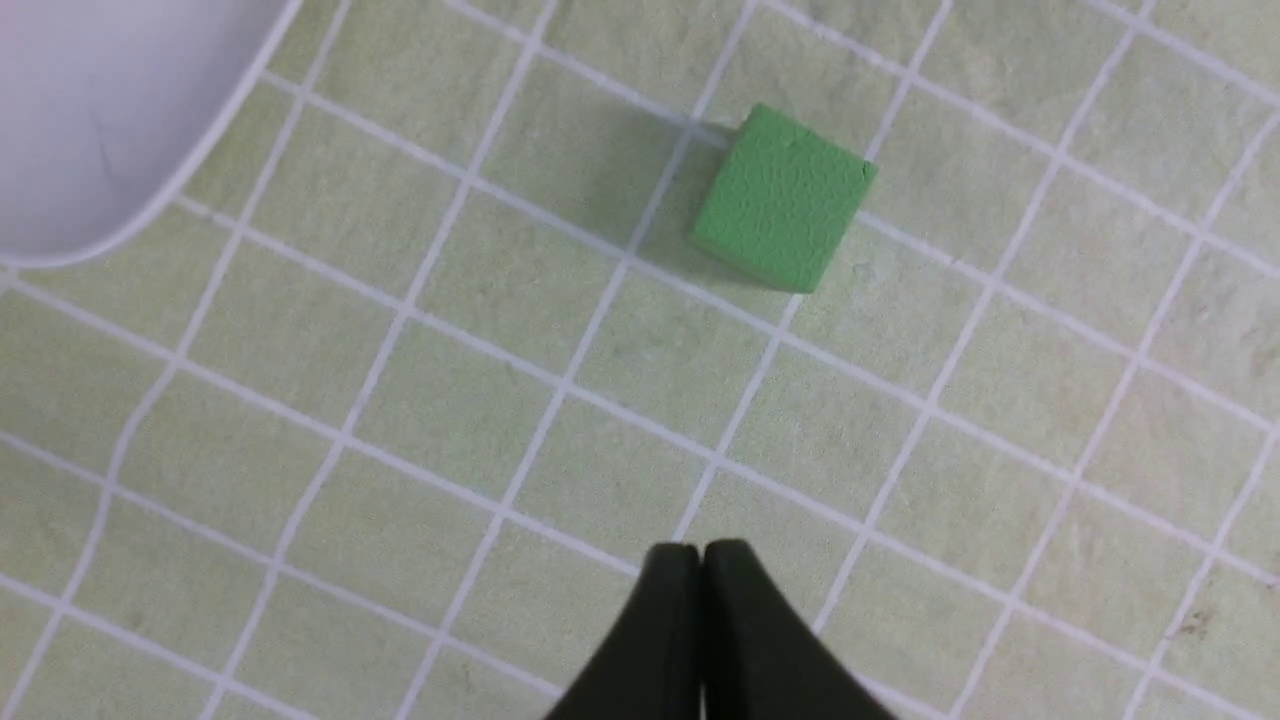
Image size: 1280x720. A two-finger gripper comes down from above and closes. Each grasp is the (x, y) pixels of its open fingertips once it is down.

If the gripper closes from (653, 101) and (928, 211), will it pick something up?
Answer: Yes

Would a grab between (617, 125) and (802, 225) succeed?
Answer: No

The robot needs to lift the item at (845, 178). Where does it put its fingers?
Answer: [[674, 162], [858, 258]]

